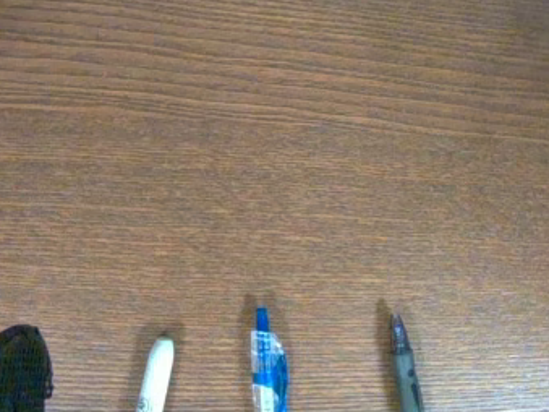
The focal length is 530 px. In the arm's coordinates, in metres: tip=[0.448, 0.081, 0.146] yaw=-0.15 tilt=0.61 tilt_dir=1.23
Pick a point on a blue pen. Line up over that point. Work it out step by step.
Blue pen: at (268, 351)
Where the gripper would land: (266, 285)
Error right in the picture ≈ 0.000 m
Error up in the picture ≈ -0.029 m
Picture right, in the arm's axes = (cos(yaw), sin(yaw)) = (cos(-0.15), sin(-0.15)) = (0.989, -0.149)
Picture up, in the arm's axes = (-sin(yaw), cos(yaw)) = (0.149, 0.989)
Move = error right × picture right + error up × picture up = 0.000 × (0.989, -0.149) + (-0.029) × (0.149, 0.989) = (-0.004, -0.029) m
New position = tip + move = (0.448, 0.081) + (-0.004, -0.029) = (0.444, 0.052) m
Distance to move = √((-0.004)² + (-0.029)²) = 0.029 m
Lined up to begin with (within 0.02 m)? 0.029 ≥ 0.02, so no
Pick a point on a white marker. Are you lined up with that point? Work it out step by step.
White marker: at (159, 359)
Where the gripper would land: (266, 285)
Error right in the picture ≈ -0.047 m
Error up in the picture ≈ -0.032 m
Picture right, in the arm's axes = (cos(yaw), sin(yaw)) = (cos(-0.15), sin(-0.15)) = (0.989, -0.149)
Picture up, in the arm's axes = (-sin(yaw), cos(yaw)) = (0.149, 0.989)
Move = error right × picture right + error up × picture up = -0.047 × (0.989, -0.149) + (-0.032) × (0.149, 0.989) = (-0.051, -0.025) m
New position = tip + move = (0.448, 0.081) + (-0.051, -0.025) = (0.397, 0.056) m
Distance to move = √((-0.051)² + (-0.025)²) = 0.057 m
Lined up (within 0.02 m)? 0.057 ≥ 0.02, so no
